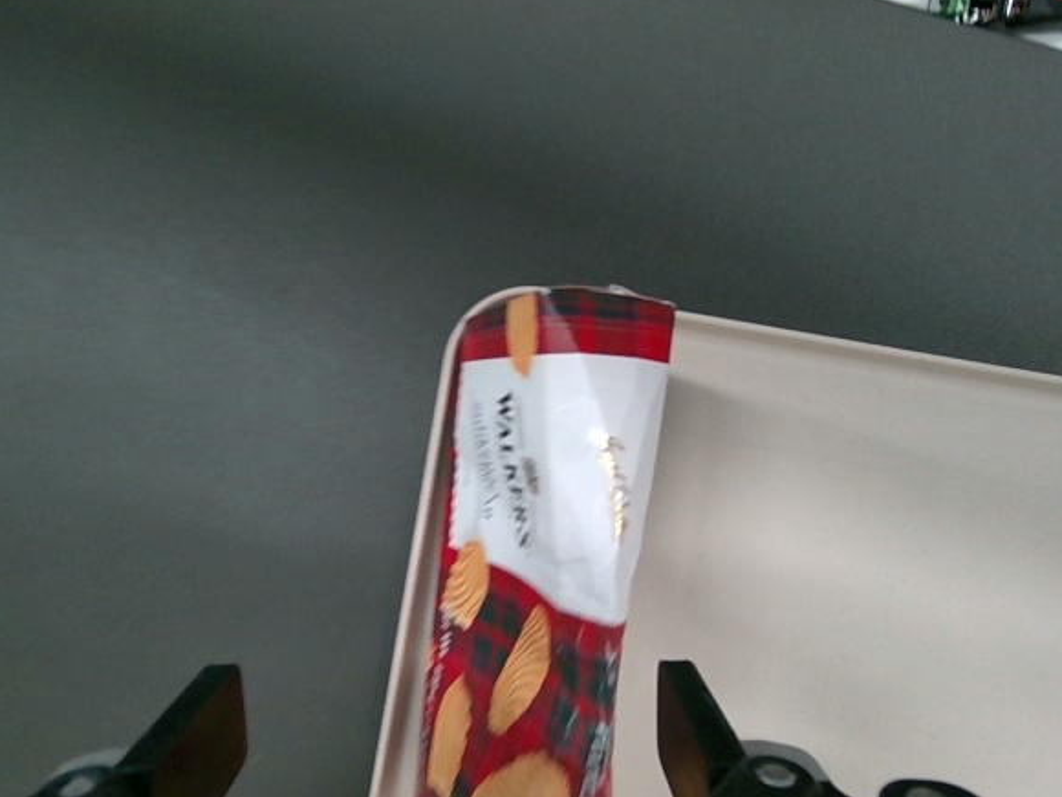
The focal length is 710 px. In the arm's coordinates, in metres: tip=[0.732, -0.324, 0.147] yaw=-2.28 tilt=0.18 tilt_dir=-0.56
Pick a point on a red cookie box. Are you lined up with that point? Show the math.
Red cookie box: pixel (539, 600)
Going straight down, the gripper lands at: (471, 588)
Offset right in the image ≈ 0.024 m
Offset up in the image ≈ 0.005 m
Image right, in the arm's axes = (cos(yaw), sin(yaw)) = (cos(-2.28), sin(-2.28)) = (-0.651, -0.759)
Image up, in the arm's axes = (-sin(yaw), cos(yaw)) = (0.759, -0.651)
Move = offset right × image right + offset up × image up = 0.024 × (-0.651, -0.759) + 0.005 × (0.759, -0.651) = (-0.012, -0.021) m
New position = tip + move = (0.732, -0.324) + (-0.012, -0.021) = (0.720, -0.345) m
Length of the move = √((-0.012)² + (-0.021)²) = 0.024 m
Lined up (within 0.02 m)? 0.024 ≥ 0.02, so no
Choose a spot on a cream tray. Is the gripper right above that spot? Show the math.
Cream tray: pixel (857, 543)
Going straight down, the gripper lands at: (471, 588)
Offset right in the image ≈ 0.160 m
Offset up in the image ≈ 0.010 m
Image right, in the arm's axes = (cos(yaw), sin(yaw)) = (cos(-2.28), sin(-2.28)) = (-0.651, -0.759)
Image up, in the arm's axes = (-sin(yaw), cos(yaw)) = (0.759, -0.651)
Move = offset right × image right + offset up × image up = 0.160 × (-0.651, -0.759) + 0.010 × (0.759, -0.651) = (-0.097, -0.128) m
New position = tip + move = (0.732, -0.324) + (-0.097, -0.128) = (0.635, -0.452) m
Length of the move = √((-0.097)² + (-0.128)²) = 0.161 m
Lined up (within 0.02 m)? 0.161 ≥ 0.02, so no
